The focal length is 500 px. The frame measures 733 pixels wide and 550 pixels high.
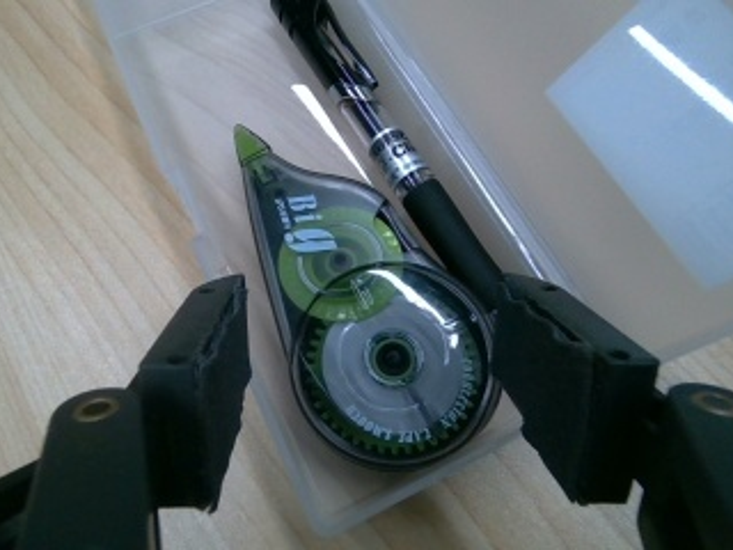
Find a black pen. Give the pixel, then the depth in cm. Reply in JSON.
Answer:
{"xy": [406, 173], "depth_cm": 13.7}

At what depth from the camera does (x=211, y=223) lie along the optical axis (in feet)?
0.47

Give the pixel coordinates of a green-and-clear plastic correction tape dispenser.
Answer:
(365,344)

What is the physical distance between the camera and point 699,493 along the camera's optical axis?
0.06 meters

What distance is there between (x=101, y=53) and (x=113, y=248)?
0.07 meters

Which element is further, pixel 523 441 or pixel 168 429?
pixel 523 441

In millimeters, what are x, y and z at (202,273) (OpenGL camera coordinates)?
(-46, 0, -137)

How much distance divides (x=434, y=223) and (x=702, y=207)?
7.9cm

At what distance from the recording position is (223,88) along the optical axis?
15.9 cm

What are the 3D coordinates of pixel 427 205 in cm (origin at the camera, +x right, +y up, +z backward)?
(1.6, 1.9, -13.5)

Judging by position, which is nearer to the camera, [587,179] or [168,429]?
[168,429]

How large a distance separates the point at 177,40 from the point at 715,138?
6.87 inches

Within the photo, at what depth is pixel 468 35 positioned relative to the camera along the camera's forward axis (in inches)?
6.63

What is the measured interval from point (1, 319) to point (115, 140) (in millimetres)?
63

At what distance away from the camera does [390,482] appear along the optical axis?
0.393ft

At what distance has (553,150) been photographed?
0.15 meters

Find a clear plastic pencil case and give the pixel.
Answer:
(177, 147)

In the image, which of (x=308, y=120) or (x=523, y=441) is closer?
(x=523, y=441)

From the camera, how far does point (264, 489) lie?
0.389 feet

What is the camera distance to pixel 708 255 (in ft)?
0.47
